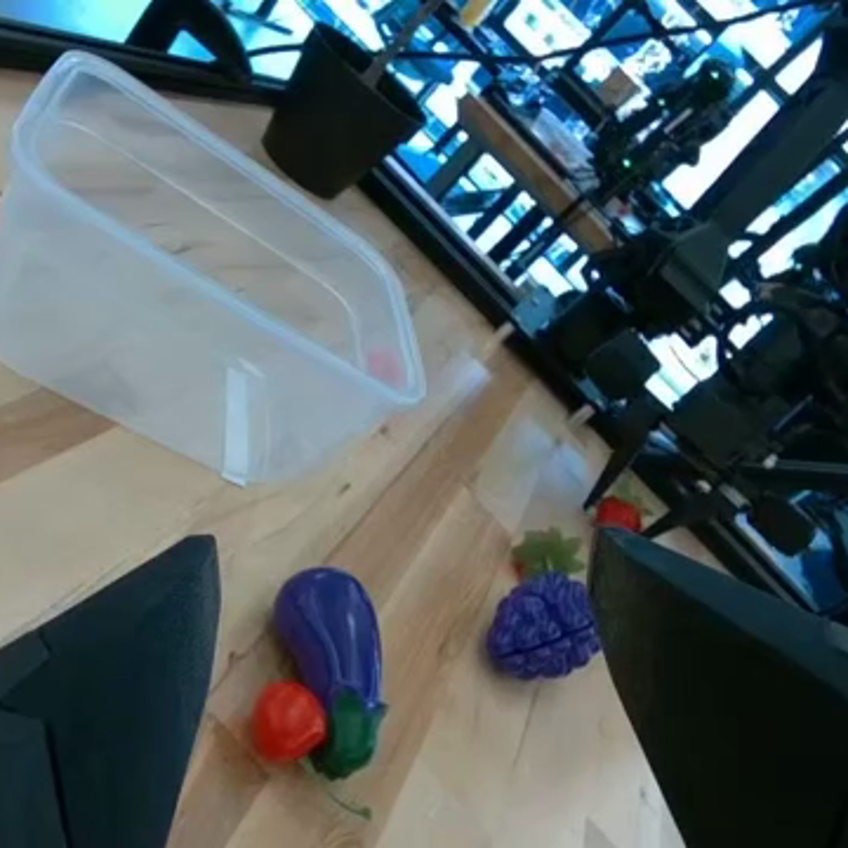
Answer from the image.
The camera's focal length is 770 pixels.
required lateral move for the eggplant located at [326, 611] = left
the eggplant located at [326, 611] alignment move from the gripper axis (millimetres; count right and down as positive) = -12, 102
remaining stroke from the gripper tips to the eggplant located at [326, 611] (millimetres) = 144
